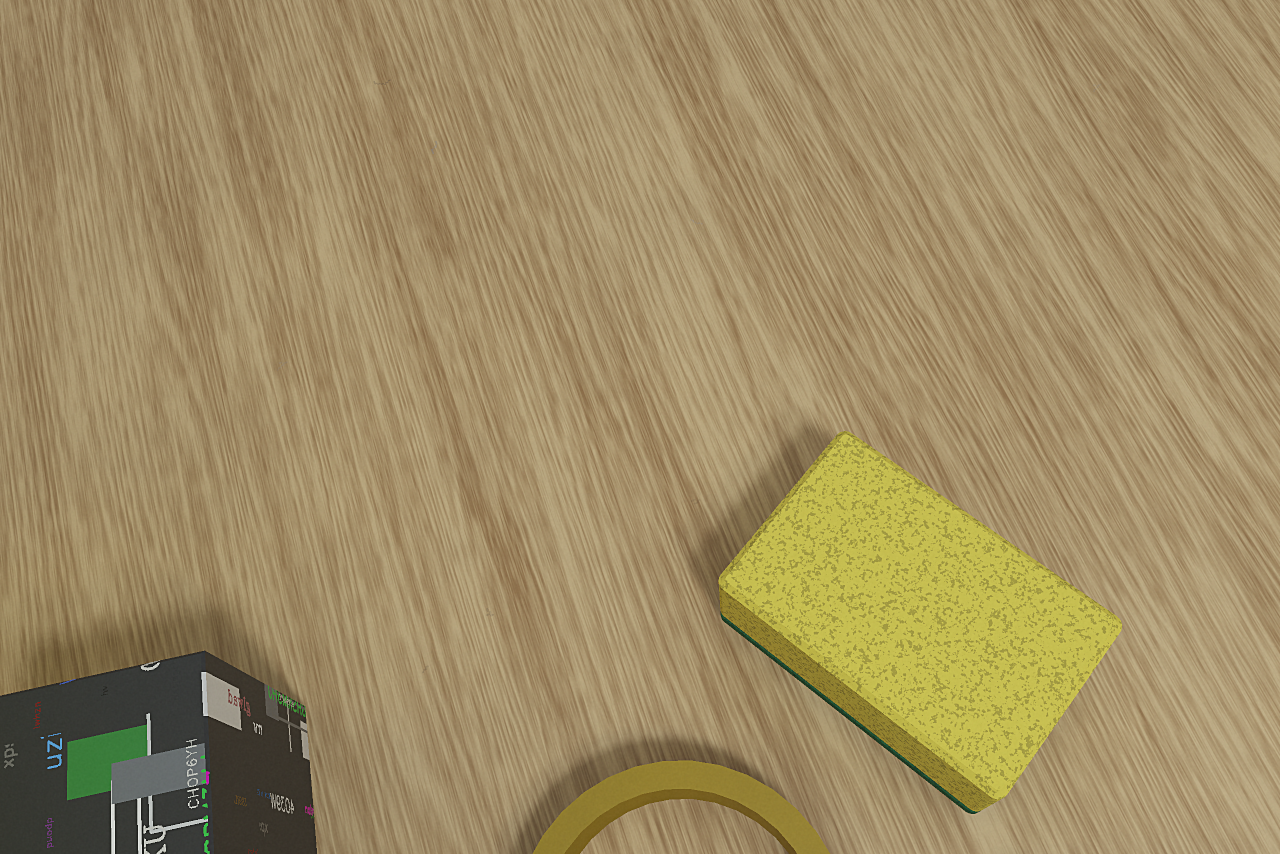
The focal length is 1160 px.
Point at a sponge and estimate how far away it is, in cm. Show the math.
Location: (915, 621)
Edge pixels: (765, 521), (1055, 723)
Size in the image = √((1055 - 765)² + (723 - 521)²) = 353 px
True size ≈ 9.4 cm
Distance from the camera = focal length · true size / size in the image = 1160 · 9.4 / 353 = 30.9 cm
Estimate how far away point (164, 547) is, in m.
0.391
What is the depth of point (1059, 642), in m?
0.315
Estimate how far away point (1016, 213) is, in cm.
41.8
